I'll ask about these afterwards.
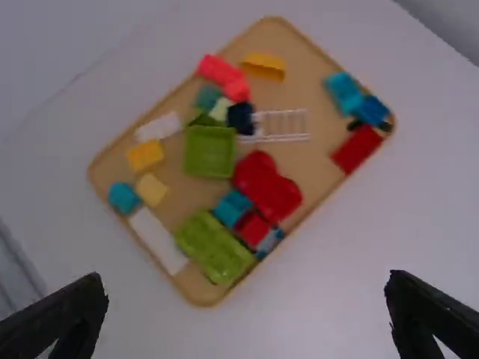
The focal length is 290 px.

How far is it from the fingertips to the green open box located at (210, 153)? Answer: About 29.5 centimetres.
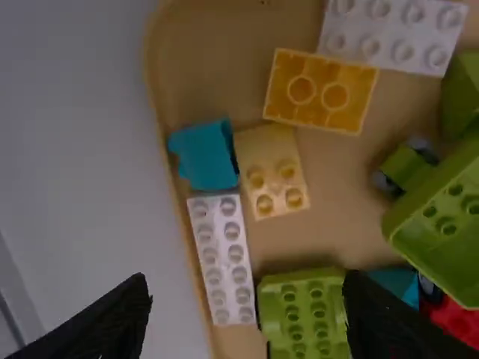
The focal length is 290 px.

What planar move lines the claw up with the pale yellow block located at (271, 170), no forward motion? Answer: Right 1.3 centimetres; up 1.0 centimetres.
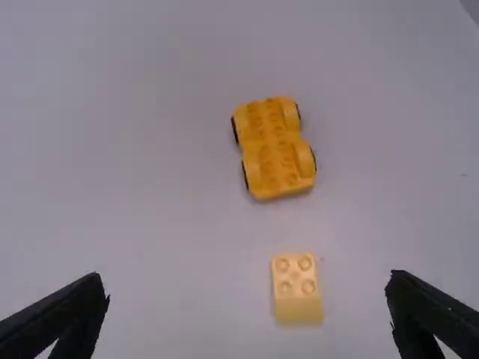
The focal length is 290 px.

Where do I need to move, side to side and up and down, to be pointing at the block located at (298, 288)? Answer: Right 3.7 centimetres; down 8.7 centimetres.
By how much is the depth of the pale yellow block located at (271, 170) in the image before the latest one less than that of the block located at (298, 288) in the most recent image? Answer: 5.2 centimetres.
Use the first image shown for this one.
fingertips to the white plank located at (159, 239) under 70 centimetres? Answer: Yes.
